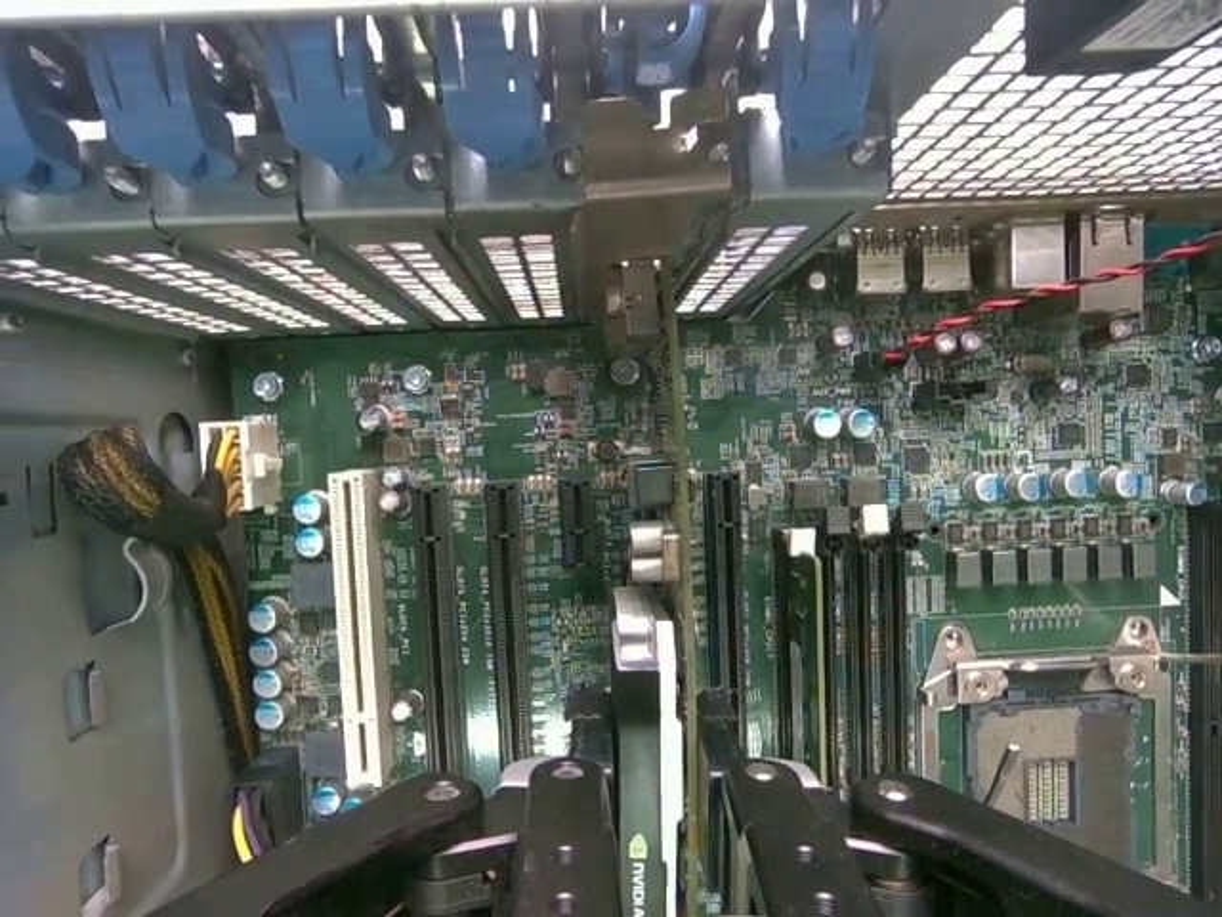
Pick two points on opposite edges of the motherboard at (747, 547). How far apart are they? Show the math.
True size ≈ 27.3 cm
Opposite edges: (254, 513), (1188, 578)
Apparent size = √((1188 - 254)² + (578 - 513)²) = 936 px
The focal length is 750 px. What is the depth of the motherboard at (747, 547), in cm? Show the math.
Depth = focal length · true size / apparent size = 750 · 27.3 / 936 = 21.9 cm
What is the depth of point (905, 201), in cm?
17.8
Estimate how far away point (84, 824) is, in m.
0.153
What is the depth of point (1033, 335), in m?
0.216
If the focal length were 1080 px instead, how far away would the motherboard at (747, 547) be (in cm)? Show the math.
Depth = focal length · true size / apparent size = 1080 · 27.3 / 936 = 31.5 cm
